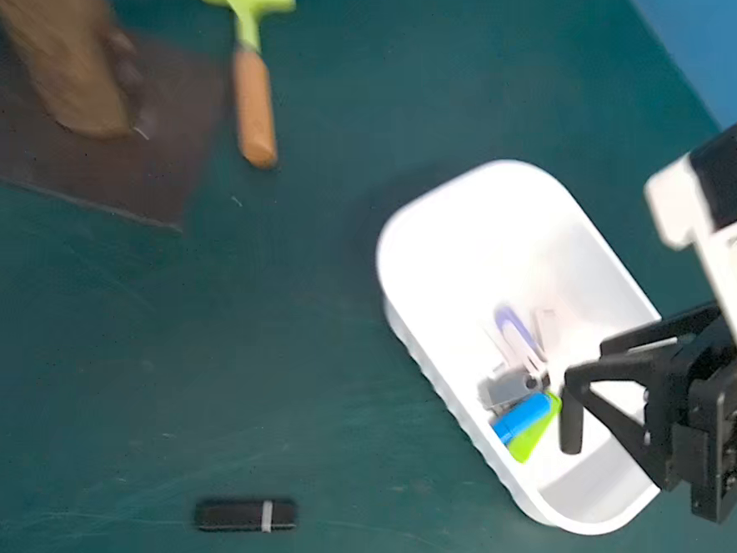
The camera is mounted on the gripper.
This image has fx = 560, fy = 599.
Prompt: Estimate depth: pixel (303, 288). Reply in plain English.
Response: Roughly 0.43 metres.

Prompt: what's the real distance pixel (117, 216) to the black drive seen at (248, 516)
Reply in plain English.
Response: It's about 0.21 metres.

Prompt: Checking: how far is the box seen at (465, 228) from my camera right now? Reply in plain English.
Response: It's about 0.45 metres away.

Prompt: How far do you reckon pixel (286, 359) is from the box seen at (465, 228)? Reply in plain English.
Response: It's about 0.16 metres.

Prompt: Depth estimate for the black drive seen at (248, 516), please. Reply in plain English.
Response: Looks like 0.36 metres.

Prompt: Checking: how far is pixel (286, 359) from my camera right now? Reply in plain English.
Response: Approximately 0.40 metres.

Prompt: Depth estimate for pixel (117, 216), please. Reply in plain English.
Response: Approximately 0.44 metres.

Prompt: For my depth test, please say which of pixel (73, 431) and pixel (328, 129) is the farther object. Reply in plain English.
Response: Pixel (328, 129) is more distant.

